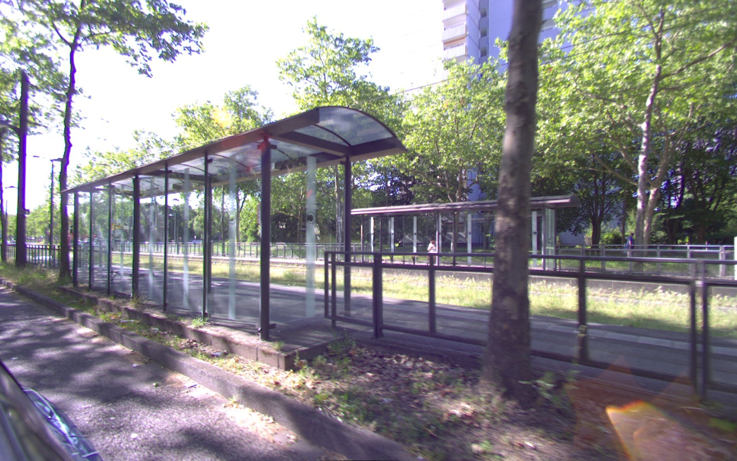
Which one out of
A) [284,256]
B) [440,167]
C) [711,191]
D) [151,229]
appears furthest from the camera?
[711,191]

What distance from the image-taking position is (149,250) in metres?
6.62

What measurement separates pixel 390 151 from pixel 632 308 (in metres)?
5.66

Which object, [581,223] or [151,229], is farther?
[581,223]

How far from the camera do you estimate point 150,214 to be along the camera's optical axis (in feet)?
21.8

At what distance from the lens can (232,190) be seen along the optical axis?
4958mm

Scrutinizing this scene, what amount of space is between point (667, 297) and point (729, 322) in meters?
3.18

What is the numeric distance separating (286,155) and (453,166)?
69.4ft

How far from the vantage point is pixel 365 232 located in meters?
49.8

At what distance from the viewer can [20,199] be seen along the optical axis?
1605cm

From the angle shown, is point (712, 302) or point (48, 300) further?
point (48, 300)

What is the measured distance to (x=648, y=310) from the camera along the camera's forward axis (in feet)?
22.6

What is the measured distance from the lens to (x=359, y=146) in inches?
216

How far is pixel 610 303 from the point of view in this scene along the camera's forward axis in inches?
303

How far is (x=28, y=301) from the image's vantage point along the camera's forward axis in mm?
9308

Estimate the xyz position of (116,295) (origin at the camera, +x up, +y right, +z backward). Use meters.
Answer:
(-1.36, -5.22, -8.11)

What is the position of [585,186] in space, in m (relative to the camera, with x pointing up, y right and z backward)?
(4.29, 23.20, -39.86)

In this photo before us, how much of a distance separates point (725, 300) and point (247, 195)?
4418 cm

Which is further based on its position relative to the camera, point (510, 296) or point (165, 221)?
point (510, 296)

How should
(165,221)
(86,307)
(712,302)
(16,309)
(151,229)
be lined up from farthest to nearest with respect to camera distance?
(16,309) → (86,307) → (151,229) → (165,221) → (712,302)

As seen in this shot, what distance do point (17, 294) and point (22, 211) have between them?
7767 mm

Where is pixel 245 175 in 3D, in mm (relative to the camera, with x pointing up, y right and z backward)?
(1010, -2288, -7470)

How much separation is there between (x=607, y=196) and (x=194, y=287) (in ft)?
132
